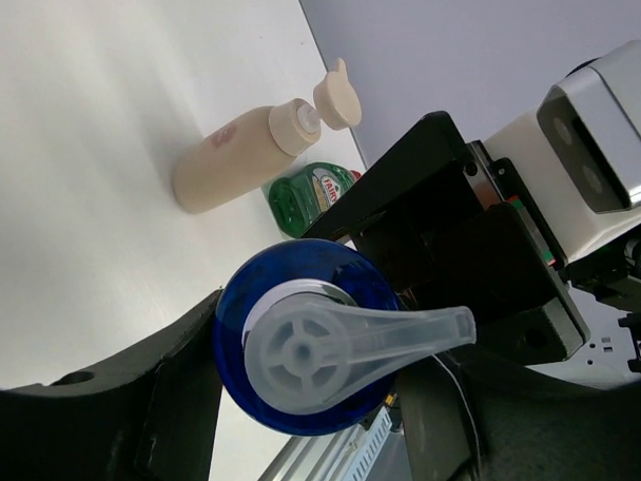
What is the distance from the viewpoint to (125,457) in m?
0.064

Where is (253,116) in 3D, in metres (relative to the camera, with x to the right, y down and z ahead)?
(-0.059, -0.110, 0.365)

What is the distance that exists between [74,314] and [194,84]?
296mm

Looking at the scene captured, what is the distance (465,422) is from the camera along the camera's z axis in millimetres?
71

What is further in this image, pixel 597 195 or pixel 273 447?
pixel 273 447

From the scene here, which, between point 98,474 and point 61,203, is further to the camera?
point 61,203

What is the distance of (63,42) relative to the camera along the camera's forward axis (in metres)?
0.371

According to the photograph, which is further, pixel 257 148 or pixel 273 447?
pixel 273 447

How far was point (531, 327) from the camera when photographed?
147 mm

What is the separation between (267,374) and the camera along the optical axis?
0.307 ft

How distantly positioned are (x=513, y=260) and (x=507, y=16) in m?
0.677

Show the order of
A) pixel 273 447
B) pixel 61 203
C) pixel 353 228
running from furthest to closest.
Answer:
pixel 273 447
pixel 61 203
pixel 353 228

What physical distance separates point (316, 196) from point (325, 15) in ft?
1.537

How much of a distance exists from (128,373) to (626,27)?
787mm

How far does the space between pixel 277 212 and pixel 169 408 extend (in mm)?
466

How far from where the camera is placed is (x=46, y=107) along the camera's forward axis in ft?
1.136

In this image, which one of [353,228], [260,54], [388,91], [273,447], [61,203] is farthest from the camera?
[388,91]

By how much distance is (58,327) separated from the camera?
0.315 m

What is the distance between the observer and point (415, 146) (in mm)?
162

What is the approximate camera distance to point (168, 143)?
436mm

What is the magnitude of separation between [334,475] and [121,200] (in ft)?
1.367

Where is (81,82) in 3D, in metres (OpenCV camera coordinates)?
(-0.220, -0.146, 0.376)

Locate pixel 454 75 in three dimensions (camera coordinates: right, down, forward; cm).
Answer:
(24.0, -29.5, 73.7)
